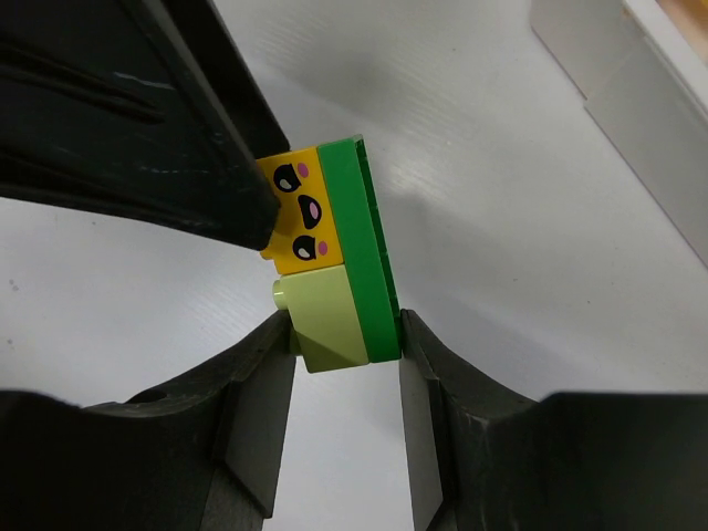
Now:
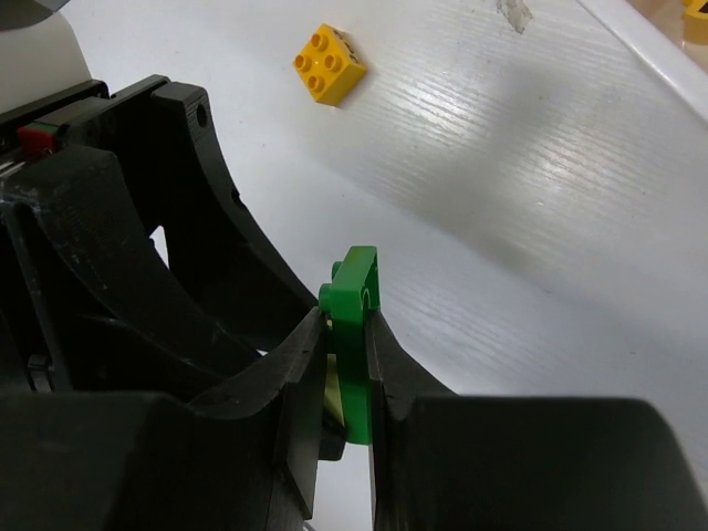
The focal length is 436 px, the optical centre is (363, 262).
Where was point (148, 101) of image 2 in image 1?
moved
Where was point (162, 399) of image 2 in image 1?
on the gripper
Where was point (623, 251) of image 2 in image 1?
[514, 189]
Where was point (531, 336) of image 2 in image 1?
[432, 268]
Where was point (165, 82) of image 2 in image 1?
moved
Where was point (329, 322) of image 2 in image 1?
on the gripper
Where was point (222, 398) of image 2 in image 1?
on the gripper
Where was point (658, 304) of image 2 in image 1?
[539, 234]
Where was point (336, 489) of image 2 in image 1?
hidden
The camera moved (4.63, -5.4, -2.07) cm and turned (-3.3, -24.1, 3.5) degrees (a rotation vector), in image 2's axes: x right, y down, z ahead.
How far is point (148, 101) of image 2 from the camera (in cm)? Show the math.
Same point in image 1: it moved, so can't triangulate
Depth by eye ≈ 13.3 cm
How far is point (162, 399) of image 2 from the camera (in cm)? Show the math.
Same point in image 1: it moves with the camera, so can't triangulate
Depth by eye ≈ 3.5 cm
